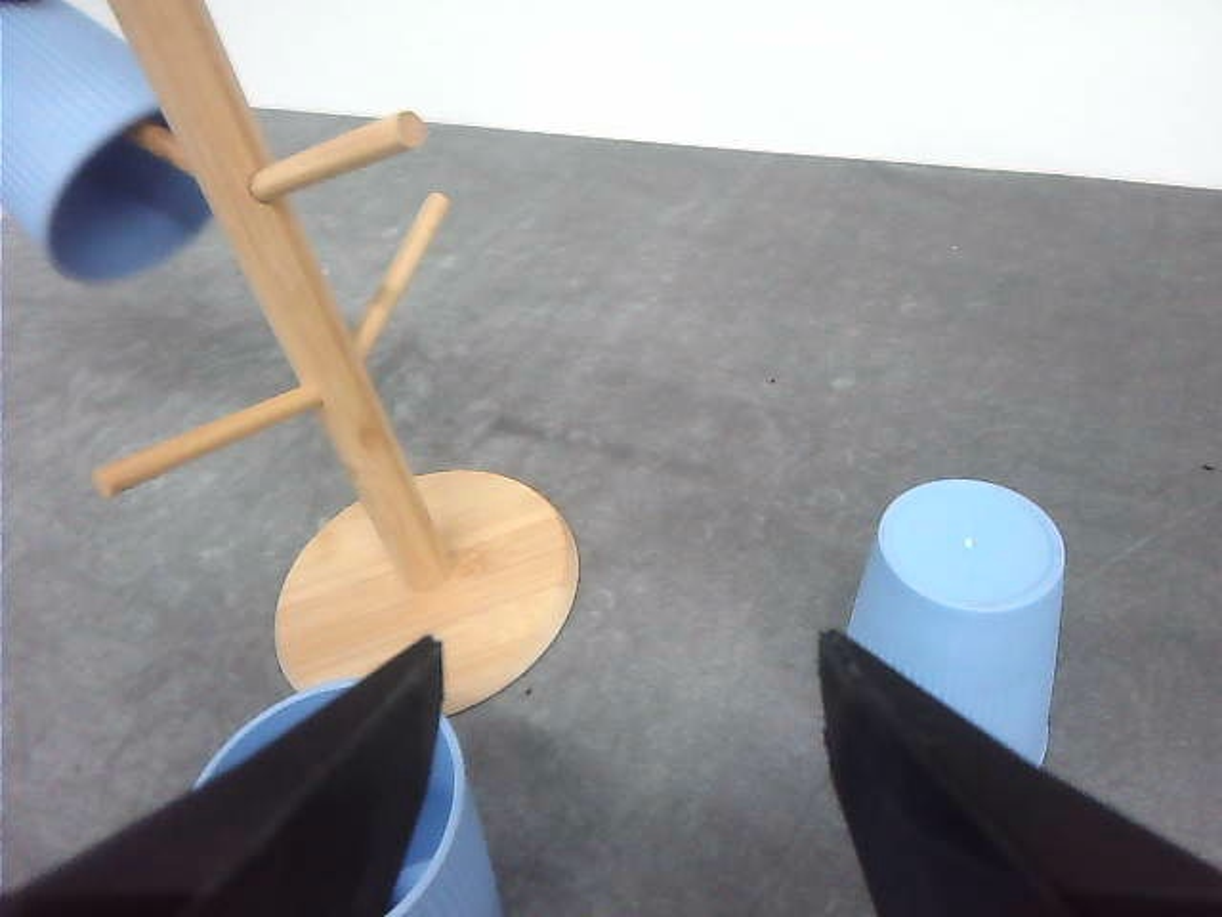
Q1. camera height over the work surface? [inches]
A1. 13.2 in

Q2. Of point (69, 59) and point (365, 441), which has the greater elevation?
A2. point (69, 59)

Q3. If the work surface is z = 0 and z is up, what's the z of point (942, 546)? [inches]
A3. 4.2 in

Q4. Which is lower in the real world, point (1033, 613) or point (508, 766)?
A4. point (508, 766)

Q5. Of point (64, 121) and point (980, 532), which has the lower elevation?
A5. point (980, 532)

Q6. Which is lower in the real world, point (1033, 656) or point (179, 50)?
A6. point (1033, 656)

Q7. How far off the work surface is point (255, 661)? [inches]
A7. 0.0 in

